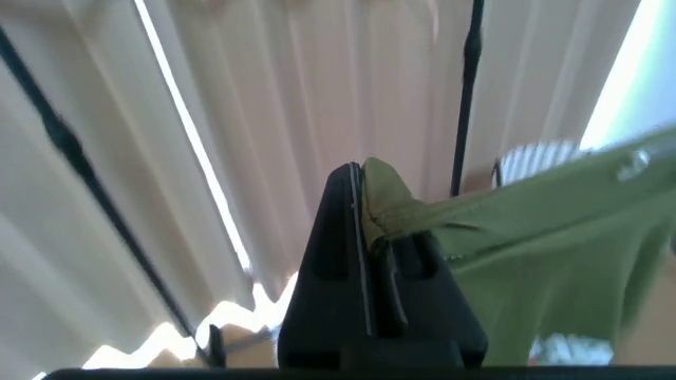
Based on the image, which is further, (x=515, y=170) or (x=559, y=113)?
(x=559, y=113)

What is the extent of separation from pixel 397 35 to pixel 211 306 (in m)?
0.964

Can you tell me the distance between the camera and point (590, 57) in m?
1.122

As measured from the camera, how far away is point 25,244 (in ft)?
2.452

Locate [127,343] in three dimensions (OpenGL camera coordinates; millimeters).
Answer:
(-617, -473, -1037)

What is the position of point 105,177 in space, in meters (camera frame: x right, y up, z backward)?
(-0.489, 0.019, -0.745)

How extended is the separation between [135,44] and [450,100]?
78.3 centimetres

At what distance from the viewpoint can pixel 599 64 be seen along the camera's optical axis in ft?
3.796

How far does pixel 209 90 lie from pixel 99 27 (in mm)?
206

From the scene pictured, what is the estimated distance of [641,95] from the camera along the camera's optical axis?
117.0 centimetres

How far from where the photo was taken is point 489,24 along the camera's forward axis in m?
0.903

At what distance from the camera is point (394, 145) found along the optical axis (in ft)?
3.311

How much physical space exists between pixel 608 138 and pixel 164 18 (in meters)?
1.522

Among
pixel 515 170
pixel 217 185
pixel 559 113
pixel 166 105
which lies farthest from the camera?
pixel 559 113

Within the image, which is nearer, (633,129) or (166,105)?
(166,105)

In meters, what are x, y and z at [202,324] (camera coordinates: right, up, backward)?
(-0.415, -0.439, -1.100)

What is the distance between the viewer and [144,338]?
3.504ft

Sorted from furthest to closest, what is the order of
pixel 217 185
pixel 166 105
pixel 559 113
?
pixel 559 113 → pixel 217 185 → pixel 166 105

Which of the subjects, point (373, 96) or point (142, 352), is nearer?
point (373, 96)

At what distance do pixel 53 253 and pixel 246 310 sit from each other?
55.1cm

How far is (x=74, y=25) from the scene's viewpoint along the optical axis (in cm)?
61.1

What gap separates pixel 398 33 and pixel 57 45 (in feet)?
2.247

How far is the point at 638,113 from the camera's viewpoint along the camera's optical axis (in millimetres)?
1198
